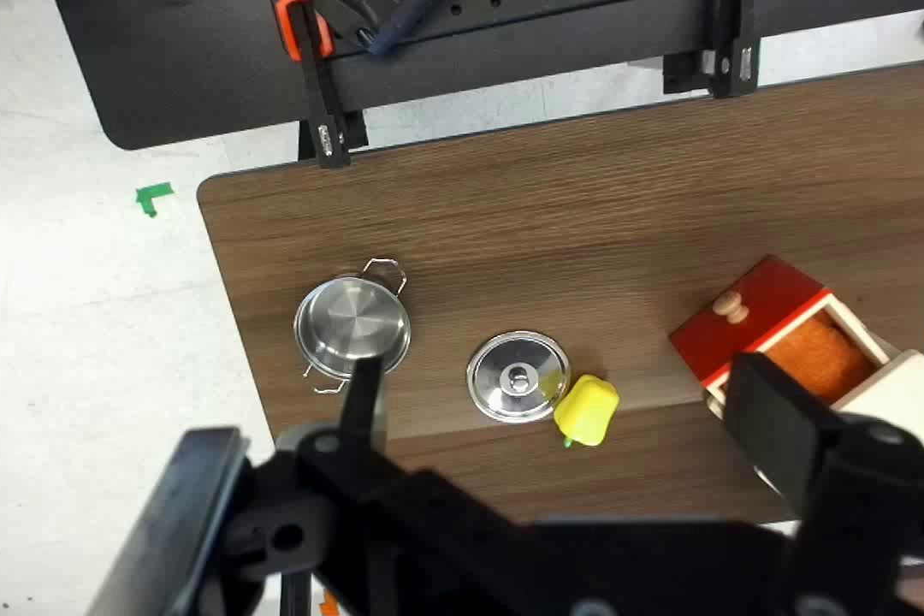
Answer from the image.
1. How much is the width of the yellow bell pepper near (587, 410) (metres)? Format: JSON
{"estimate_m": 0.050}
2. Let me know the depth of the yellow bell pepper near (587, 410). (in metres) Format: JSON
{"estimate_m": 0.582}
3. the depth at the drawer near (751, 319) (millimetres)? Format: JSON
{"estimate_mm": 518}
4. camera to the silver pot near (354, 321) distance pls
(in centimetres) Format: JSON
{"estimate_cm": 57.1}
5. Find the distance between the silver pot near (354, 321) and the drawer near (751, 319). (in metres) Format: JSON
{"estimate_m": 0.340}
